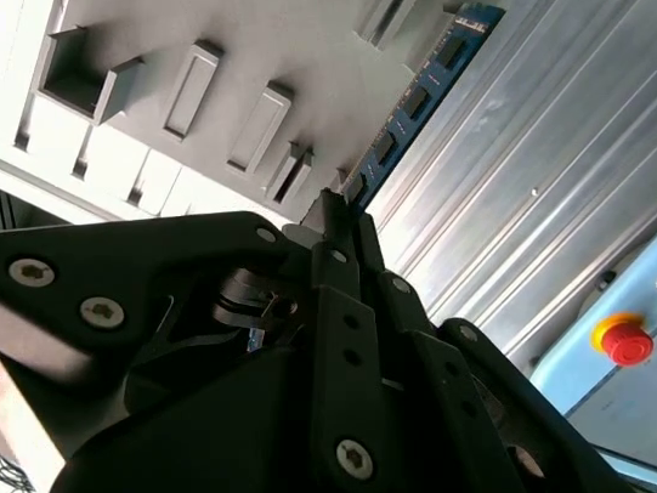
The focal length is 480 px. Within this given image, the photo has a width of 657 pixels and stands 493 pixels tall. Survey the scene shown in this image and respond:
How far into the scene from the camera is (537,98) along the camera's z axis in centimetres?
30.7

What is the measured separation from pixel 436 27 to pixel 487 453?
25.3cm

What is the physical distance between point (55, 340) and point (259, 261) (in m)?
0.051

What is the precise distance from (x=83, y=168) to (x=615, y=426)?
0.465m

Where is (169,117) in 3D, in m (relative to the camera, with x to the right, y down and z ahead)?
(-0.096, -0.078, 0.288)

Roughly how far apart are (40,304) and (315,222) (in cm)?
9.8

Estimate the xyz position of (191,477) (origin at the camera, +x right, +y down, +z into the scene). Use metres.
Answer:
(-0.017, 0.029, 0.059)

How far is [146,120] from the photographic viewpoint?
0.300 m

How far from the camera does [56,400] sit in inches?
2.71

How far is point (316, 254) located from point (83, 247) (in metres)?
0.059

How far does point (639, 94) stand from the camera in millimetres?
308

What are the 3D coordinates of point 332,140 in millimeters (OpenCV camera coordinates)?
(2, -68, 309)

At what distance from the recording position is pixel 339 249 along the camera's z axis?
0.436 ft

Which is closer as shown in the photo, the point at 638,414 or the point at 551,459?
the point at 551,459

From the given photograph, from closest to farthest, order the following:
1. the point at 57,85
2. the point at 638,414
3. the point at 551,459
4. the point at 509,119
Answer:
the point at 551,459 → the point at 57,85 → the point at 509,119 → the point at 638,414

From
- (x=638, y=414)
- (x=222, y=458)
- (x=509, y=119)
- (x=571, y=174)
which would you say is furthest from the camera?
(x=638, y=414)

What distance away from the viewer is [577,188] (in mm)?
337

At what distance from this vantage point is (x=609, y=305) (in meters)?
0.340

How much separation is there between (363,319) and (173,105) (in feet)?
0.758

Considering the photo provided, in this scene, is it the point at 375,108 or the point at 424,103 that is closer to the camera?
the point at 424,103

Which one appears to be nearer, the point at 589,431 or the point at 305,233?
the point at 305,233

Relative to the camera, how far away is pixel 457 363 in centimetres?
10.0

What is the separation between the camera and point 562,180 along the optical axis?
33.4 centimetres
